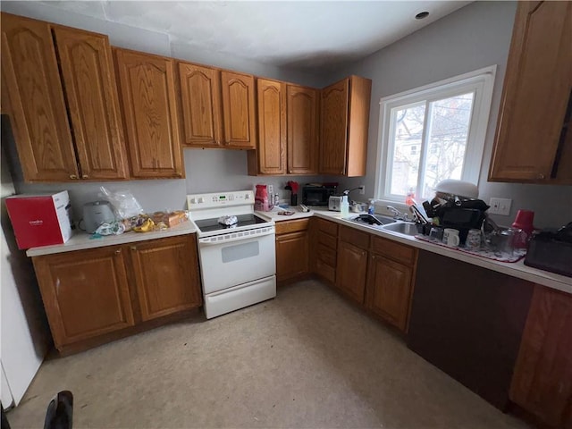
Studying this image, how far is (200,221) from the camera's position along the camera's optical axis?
252 centimetres

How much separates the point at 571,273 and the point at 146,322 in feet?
9.23

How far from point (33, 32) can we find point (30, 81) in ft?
1.00

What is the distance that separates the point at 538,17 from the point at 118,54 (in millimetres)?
2688

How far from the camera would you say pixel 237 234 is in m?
2.18

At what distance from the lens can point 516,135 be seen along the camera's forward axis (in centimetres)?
142

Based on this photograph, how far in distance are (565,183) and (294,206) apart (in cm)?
229

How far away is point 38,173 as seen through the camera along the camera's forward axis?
1.72 meters

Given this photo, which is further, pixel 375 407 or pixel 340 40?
pixel 340 40

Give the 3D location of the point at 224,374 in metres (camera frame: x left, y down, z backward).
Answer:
(0.42, 1.11, -1.67)

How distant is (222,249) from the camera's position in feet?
7.14

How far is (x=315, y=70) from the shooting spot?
9.81 feet

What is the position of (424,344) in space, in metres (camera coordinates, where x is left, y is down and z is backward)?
(-1.01, 0.95, -1.77)

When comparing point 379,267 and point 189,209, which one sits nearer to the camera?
point 379,267

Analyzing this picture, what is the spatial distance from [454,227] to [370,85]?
1785mm

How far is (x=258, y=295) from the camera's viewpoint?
2.43 meters

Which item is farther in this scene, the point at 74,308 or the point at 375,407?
the point at 74,308

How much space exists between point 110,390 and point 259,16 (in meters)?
2.86

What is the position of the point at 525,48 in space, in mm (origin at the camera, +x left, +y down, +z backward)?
(-1340, -926, -1350)

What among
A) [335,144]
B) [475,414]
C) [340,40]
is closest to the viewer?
[475,414]

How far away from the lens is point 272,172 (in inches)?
106

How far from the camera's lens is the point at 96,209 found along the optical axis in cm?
191

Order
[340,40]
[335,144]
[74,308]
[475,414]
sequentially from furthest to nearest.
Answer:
1. [335,144]
2. [340,40]
3. [74,308]
4. [475,414]
